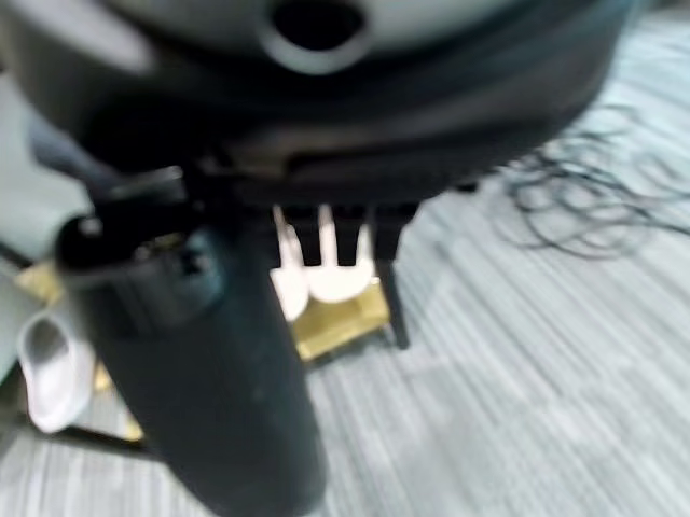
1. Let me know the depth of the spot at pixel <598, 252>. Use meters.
0.62
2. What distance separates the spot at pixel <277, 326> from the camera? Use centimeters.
8
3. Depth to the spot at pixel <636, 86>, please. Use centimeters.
85
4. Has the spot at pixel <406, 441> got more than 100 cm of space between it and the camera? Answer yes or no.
no
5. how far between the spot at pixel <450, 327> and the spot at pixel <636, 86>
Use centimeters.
86
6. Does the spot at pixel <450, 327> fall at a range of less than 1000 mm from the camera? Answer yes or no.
yes
